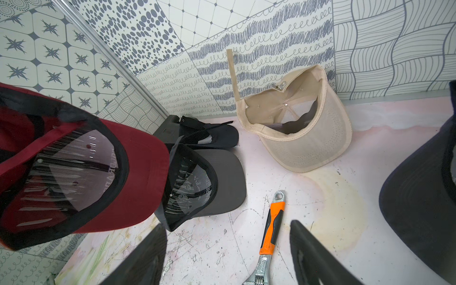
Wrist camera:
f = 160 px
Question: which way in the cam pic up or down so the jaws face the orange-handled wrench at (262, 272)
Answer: down

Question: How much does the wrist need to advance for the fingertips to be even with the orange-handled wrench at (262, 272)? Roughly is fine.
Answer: 9 cm

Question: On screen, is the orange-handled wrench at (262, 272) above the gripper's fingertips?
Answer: no

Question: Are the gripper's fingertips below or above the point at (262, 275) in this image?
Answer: above

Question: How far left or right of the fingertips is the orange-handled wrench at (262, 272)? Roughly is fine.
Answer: right 6 cm

